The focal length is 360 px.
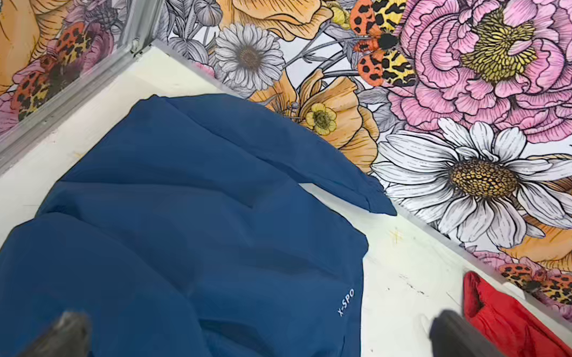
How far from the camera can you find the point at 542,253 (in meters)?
0.736

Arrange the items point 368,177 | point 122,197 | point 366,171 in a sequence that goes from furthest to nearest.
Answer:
1. point 366,171
2. point 368,177
3. point 122,197

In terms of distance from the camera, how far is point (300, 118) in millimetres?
680

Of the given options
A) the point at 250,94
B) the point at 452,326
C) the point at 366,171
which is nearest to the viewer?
the point at 452,326

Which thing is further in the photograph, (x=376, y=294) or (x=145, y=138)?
(x=376, y=294)

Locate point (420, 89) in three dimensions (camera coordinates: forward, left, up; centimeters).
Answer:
(58.6, -21.3, 13.7)

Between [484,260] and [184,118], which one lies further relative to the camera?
[484,260]

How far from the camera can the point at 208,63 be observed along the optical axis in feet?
2.145

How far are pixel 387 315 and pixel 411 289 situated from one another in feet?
0.244

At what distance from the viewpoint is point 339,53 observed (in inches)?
22.74

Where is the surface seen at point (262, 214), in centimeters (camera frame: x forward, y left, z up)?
(45.3, 3.1, -3.8)

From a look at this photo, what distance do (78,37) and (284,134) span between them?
1.070 feet

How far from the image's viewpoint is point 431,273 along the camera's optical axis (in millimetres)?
661

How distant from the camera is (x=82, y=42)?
1.594 ft

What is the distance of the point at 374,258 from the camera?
613 millimetres

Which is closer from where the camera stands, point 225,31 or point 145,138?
point 145,138

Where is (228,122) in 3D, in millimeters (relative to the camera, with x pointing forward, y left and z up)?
(533, 87, 81)

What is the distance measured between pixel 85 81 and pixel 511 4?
61.1cm

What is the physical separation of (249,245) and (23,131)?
0.333 metres

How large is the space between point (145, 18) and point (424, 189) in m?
0.585

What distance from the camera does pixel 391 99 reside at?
2.001 feet

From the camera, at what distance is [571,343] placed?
758mm

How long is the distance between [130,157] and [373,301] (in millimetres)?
391
